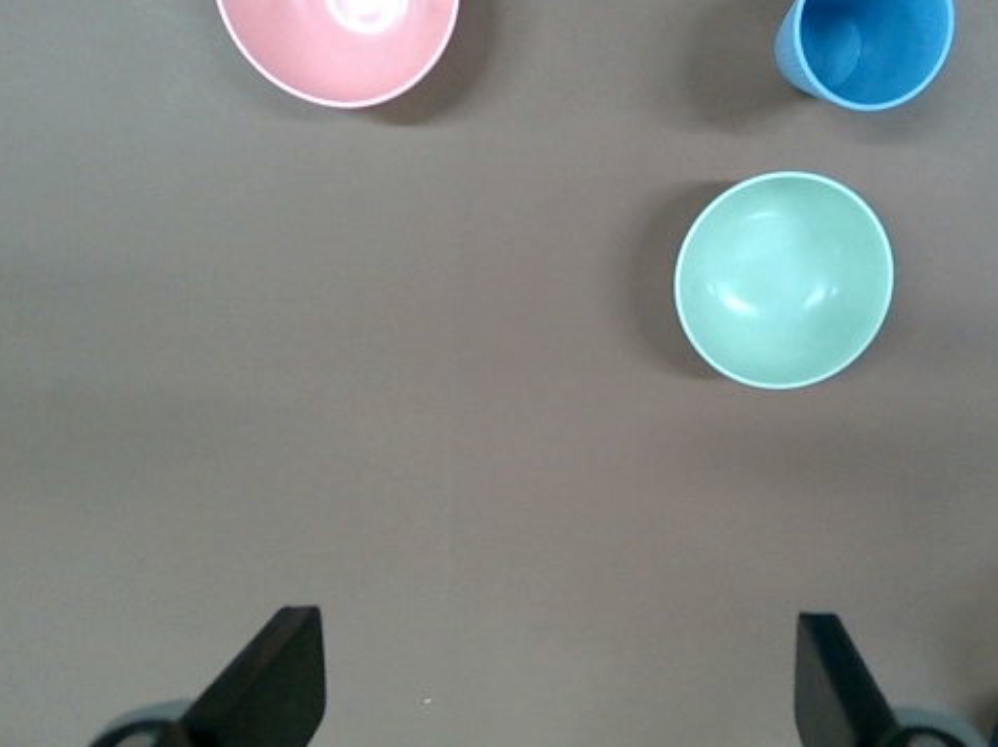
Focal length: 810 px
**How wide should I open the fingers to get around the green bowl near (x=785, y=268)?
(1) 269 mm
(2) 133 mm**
2

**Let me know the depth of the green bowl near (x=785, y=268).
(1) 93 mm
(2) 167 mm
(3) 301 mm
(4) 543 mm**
4

